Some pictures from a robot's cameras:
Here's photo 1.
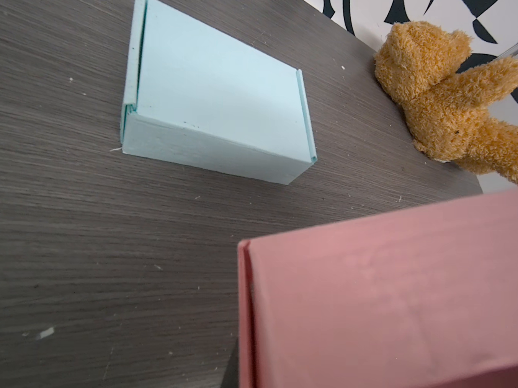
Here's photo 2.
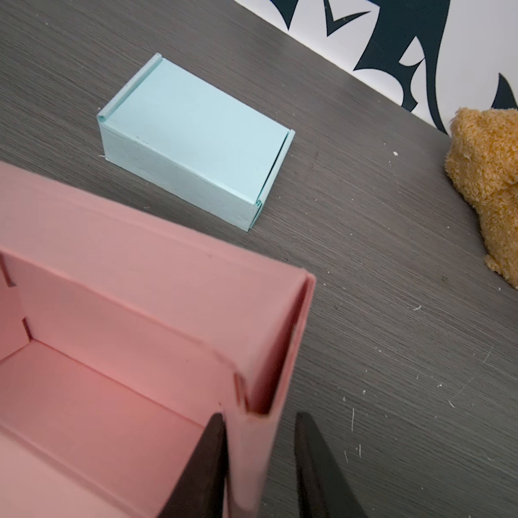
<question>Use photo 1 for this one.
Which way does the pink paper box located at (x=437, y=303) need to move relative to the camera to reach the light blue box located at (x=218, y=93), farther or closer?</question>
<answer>Farther.</answer>
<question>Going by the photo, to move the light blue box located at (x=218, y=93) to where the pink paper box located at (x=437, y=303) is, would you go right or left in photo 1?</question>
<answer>Right.</answer>
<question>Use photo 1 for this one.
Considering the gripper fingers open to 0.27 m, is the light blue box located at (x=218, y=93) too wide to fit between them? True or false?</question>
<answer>False.</answer>
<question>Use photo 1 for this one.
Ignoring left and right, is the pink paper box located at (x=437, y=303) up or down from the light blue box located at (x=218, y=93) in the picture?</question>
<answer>Down.</answer>
